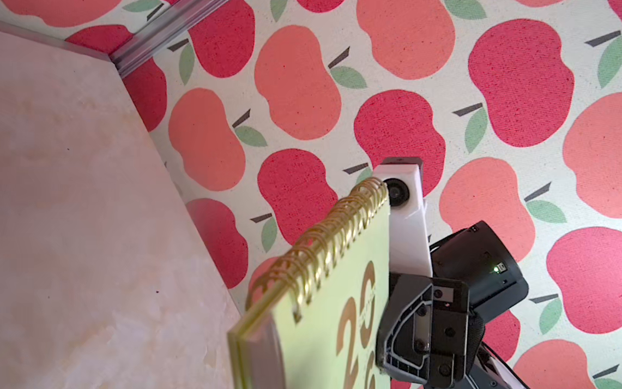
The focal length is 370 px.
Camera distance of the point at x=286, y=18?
66.2 cm, roughly.
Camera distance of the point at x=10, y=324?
29.3 cm, roughly.
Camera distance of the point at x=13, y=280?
31.3 cm, roughly.
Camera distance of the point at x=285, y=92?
67.9 cm, roughly.
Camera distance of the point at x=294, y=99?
67.8 cm, roughly.
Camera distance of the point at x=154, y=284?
48.1 cm, roughly.
